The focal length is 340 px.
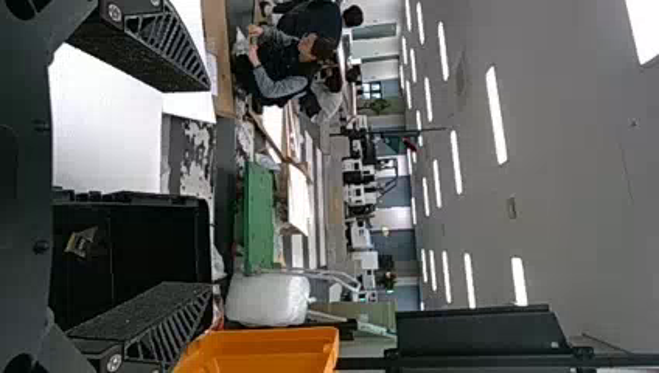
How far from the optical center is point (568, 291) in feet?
9.550

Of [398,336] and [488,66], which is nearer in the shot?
[398,336]

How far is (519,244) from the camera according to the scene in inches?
152.30

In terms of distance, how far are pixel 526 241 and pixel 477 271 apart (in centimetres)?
211.9

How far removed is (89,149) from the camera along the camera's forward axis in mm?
454

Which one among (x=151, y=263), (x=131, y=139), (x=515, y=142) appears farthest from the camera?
(x=515, y=142)

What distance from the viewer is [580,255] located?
8.880ft

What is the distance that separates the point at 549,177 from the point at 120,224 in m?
3.507

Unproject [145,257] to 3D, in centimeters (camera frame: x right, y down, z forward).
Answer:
(-26.2, 10.0, 46.5)

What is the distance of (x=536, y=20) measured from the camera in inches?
125.64

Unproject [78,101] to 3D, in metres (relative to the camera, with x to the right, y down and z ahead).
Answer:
(-0.340, -0.111, 0.444)

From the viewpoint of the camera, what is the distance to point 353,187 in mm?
9276

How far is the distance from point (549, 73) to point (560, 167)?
0.850 m

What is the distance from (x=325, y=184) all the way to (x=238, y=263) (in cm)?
444.4

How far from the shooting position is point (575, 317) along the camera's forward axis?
9.269 feet

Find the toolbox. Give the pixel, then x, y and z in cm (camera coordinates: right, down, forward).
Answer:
[146, 249], at (-26.0, 8.9, 46.4)

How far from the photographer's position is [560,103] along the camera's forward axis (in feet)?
9.402

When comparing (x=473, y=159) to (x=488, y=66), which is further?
(x=473, y=159)
